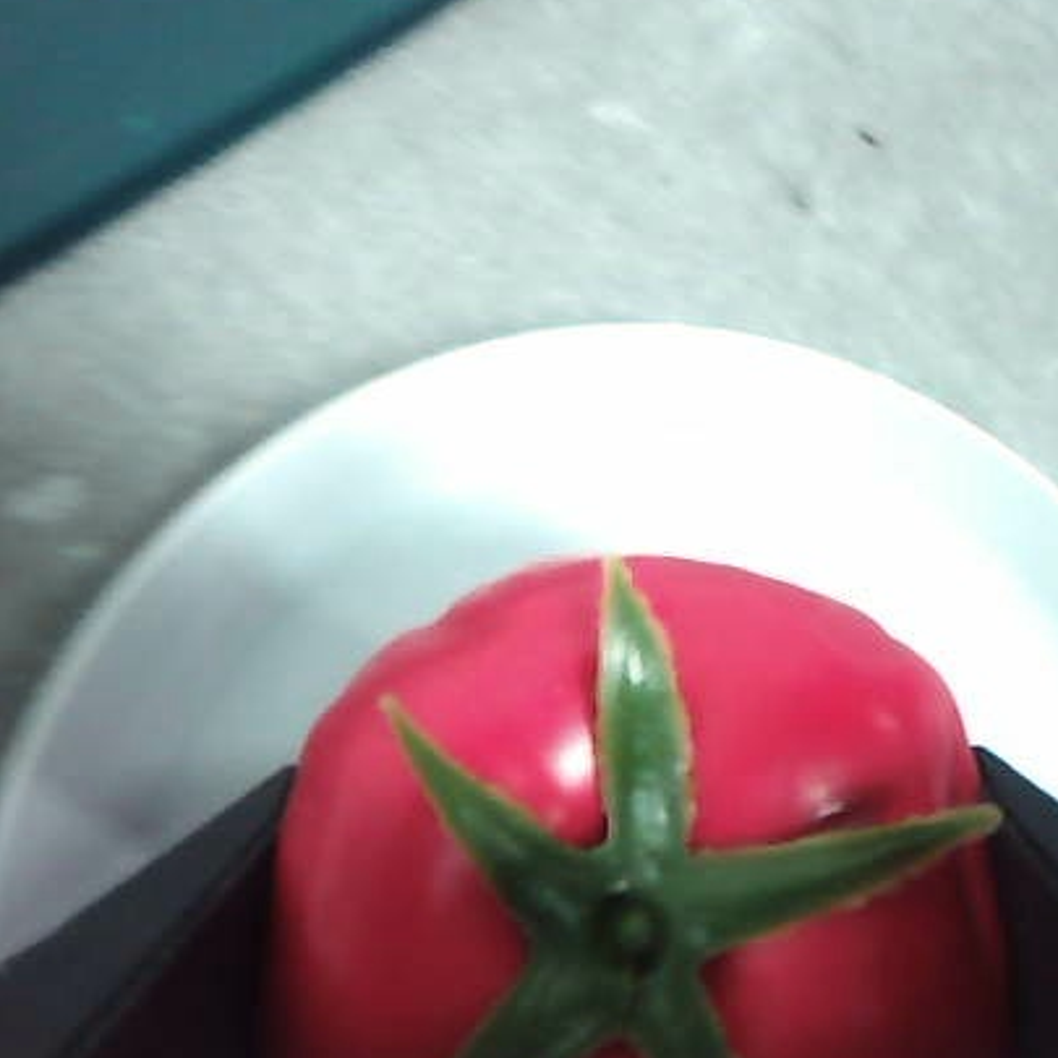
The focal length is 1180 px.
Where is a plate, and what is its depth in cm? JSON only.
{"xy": [717, 445], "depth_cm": 20.4}
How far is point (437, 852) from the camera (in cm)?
9.9
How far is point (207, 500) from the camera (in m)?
0.173
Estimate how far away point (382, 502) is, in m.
0.188
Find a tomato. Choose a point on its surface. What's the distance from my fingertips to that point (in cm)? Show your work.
Where the fingertips would meet: at (650, 790), depth ≈ 12.3 cm
Tomato: at (607, 724), depth ≈ 10.3 cm
Ahead = object depth - fingertip depth = 10.3 - 12.3 = -2.0 cm
Right of the fingertips ≈ -0.4 cm
Down from the fingertips ≈ -1.1 cm
Distance = sqrt(ahead^2 + right^2 + down^2) = sqrt((-2.0)^2 + (-0.4)^2 + (-1.1)^2) = 2.3 cm
